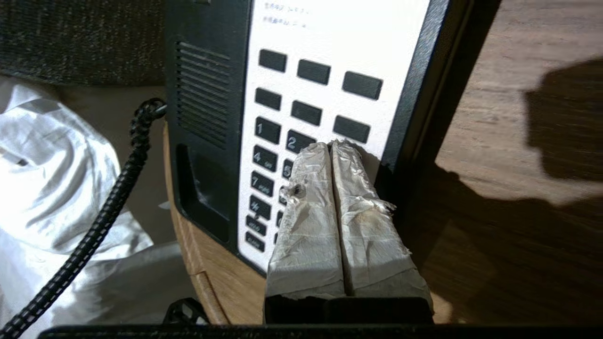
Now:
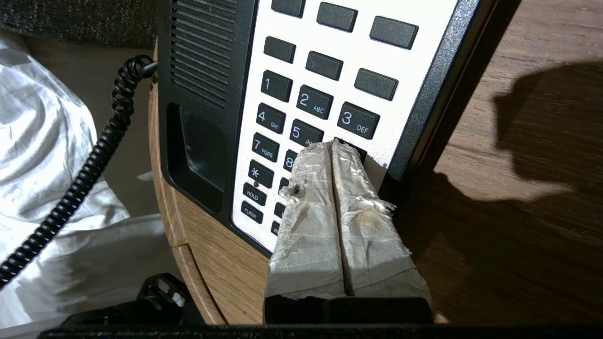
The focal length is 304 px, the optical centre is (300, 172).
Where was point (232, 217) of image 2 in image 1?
[238, 246]
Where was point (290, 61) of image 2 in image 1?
[278, 109]
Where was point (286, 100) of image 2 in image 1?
[277, 142]
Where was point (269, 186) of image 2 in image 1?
[268, 218]
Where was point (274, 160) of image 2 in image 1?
[270, 195]
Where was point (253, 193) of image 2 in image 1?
[254, 224]
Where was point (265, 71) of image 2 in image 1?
[258, 118]
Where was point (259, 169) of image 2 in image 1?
[258, 203]
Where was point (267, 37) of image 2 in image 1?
[257, 88]
